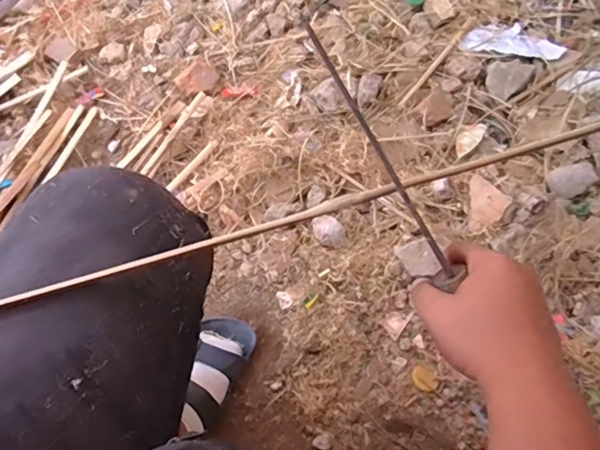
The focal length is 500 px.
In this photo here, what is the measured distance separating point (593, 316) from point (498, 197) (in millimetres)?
220

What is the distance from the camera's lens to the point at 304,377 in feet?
2.430

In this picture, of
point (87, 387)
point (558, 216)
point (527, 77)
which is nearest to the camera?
point (87, 387)

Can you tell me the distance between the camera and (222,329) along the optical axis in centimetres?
76.0

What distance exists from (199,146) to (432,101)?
1.393 feet

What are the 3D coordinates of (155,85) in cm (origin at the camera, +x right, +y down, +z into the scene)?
(-27.7, -26.8, 96.0)

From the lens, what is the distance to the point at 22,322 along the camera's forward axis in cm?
34.9

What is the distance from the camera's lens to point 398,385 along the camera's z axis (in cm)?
72.8

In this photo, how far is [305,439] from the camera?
706 mm

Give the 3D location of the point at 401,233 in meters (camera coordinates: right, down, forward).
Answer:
(0.163, 0.014, 0.804)

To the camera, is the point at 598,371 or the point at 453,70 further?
the point at 453,70

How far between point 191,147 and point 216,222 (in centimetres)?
16.6

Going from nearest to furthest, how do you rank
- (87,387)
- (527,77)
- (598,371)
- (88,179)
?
(87,387) → (88,179) → (598,371) → (527,77)

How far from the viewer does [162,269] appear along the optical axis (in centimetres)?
39.5

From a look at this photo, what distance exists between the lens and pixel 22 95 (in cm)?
93.5

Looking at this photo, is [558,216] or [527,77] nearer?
[558,216]

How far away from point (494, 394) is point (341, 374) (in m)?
0.455

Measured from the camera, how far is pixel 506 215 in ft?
2.589

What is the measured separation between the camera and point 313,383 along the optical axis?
73.9cm

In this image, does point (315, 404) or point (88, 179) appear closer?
point (88, 179)

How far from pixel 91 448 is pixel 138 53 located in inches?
32.48

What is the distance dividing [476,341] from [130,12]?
99.2 cm

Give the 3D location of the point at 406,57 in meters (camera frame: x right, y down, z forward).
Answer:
(0.201, -0.317, 0.946)
